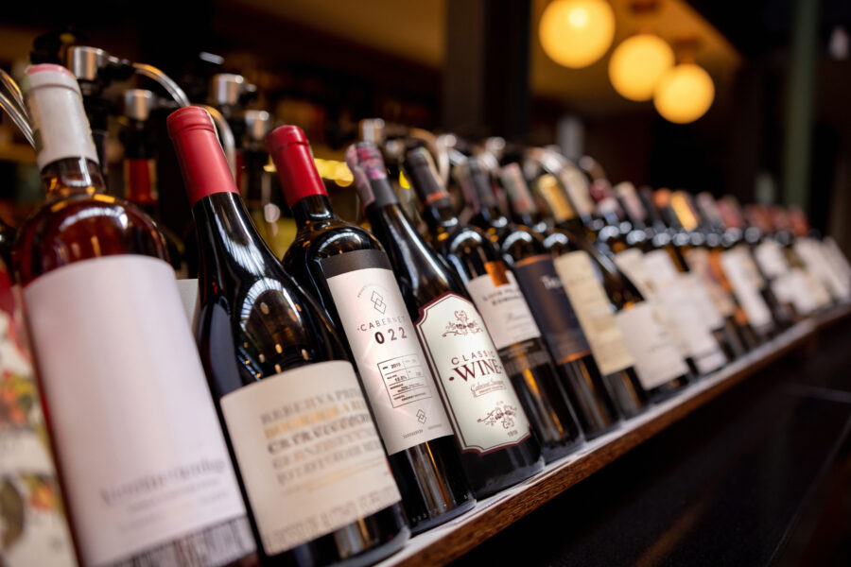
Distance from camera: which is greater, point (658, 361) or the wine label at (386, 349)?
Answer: Point (658, 361)
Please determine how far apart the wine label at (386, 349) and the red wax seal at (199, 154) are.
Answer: 6.7 inches
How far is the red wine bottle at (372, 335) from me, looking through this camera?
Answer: 25.3 inches
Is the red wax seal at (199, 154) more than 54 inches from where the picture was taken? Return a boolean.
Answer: False
